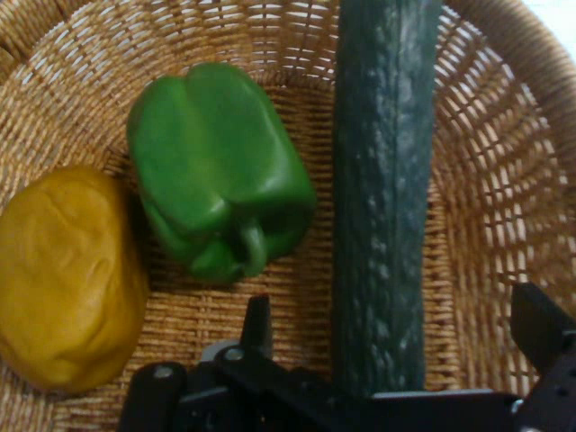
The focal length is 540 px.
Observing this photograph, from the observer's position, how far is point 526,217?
9.05 inches

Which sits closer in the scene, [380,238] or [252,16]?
[380,238]

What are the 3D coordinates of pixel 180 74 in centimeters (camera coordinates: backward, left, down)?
(-28.0, 5.5, -7.2)

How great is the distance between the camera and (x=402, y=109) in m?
0.19

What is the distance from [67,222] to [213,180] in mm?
57

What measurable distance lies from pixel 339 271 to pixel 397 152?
0.05 meters

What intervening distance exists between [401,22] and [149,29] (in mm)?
130

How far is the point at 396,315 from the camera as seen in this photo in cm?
18.9

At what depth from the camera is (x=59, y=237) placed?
0.655 feet

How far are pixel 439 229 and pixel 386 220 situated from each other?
7.6 centimetres

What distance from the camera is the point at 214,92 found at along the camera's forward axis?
21.2 centimetres

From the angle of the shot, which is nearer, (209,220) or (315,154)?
(209,220)

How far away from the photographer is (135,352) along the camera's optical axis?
0.761 ft

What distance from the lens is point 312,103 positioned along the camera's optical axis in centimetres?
28.1

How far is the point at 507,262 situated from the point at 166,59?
0.19 meters

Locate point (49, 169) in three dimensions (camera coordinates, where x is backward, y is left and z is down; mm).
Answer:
(-249, 108, -21)

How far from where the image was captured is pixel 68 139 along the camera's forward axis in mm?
256

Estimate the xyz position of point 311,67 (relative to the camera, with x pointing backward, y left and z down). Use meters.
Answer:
(-0.281, -0.012, -0.076)

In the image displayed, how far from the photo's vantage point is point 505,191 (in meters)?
0.24

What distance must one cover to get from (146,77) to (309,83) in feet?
0.27

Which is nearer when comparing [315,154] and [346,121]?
[346,121]
